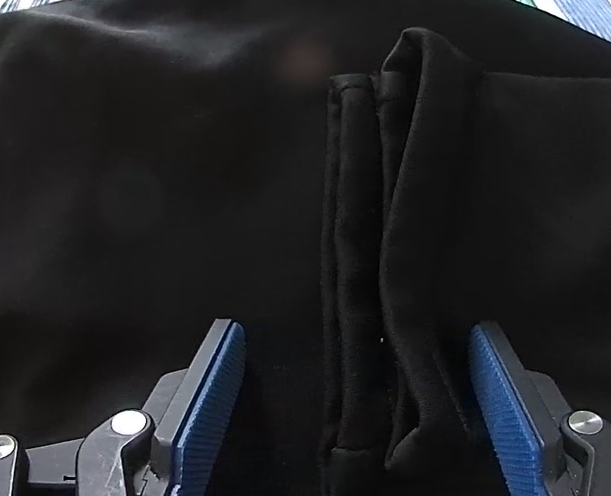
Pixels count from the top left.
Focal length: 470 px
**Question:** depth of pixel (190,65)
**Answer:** I'd say 14.5 cm.

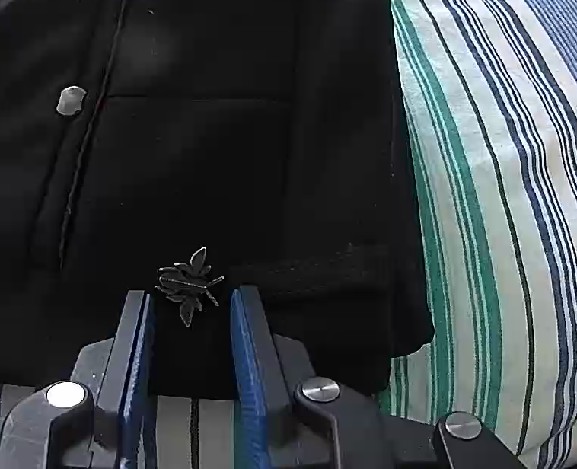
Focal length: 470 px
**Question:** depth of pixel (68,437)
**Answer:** I'd say 6.5 cm.

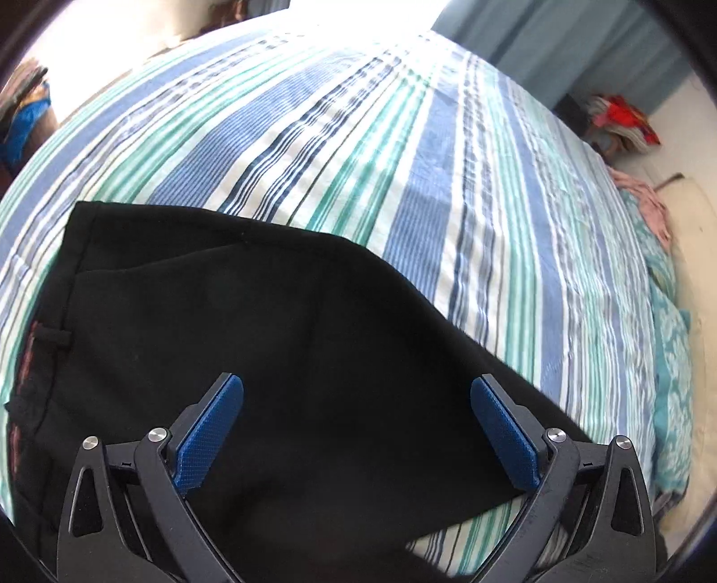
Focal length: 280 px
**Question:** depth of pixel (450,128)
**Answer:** I'd say 35.5 cm.

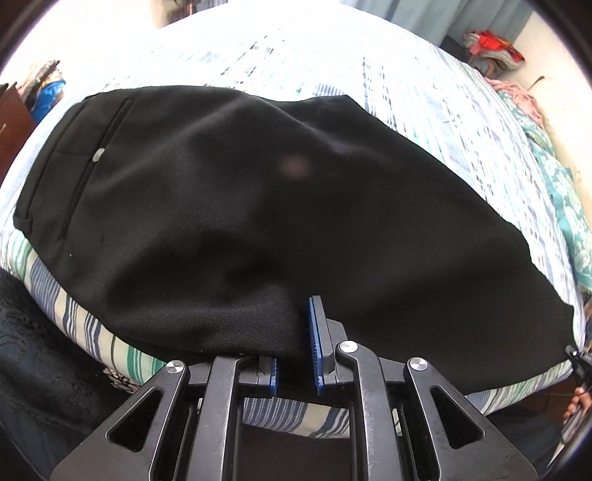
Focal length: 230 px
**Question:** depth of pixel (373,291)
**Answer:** I'd say 14.4 cm.

